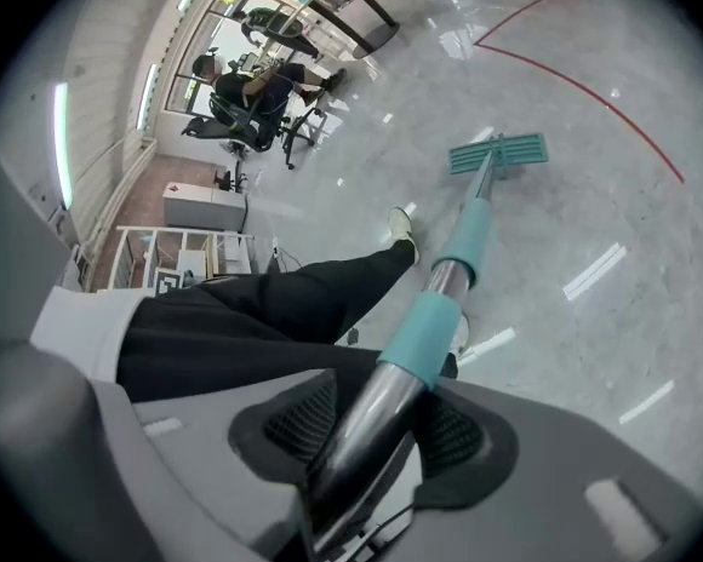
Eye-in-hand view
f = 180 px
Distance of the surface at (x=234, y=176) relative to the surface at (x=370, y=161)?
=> approximately 408 cm
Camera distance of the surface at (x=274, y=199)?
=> approximately 195 cm
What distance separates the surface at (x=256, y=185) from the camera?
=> approximately 258 cm
